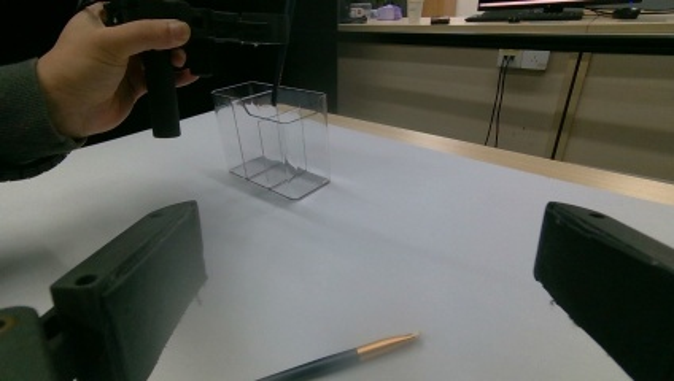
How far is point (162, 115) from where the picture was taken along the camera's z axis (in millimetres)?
299

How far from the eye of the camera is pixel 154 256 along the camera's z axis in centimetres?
6.8

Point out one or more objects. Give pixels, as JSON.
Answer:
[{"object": "clear plastic holder", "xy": [274, 138]}]

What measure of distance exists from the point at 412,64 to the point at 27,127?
1.560 metres

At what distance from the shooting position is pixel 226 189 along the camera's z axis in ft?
1.290

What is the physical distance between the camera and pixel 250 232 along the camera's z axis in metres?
0.319

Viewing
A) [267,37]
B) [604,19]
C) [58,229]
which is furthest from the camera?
[604,19]

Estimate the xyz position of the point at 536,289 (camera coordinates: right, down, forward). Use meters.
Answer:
(0.141, 0.071, 0.241)

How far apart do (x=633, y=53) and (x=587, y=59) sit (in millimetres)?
433

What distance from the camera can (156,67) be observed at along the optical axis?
285mm

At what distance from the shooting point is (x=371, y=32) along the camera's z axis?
1.274 m

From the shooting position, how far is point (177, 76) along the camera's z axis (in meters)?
0.302

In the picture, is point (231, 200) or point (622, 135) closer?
point (231, 200)

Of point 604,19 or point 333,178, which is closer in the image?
point 333,178

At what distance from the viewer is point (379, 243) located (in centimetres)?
29.6

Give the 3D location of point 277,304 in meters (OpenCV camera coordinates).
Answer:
(-0.041, 0.080, 0.241)

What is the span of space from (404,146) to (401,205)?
0.502 feet
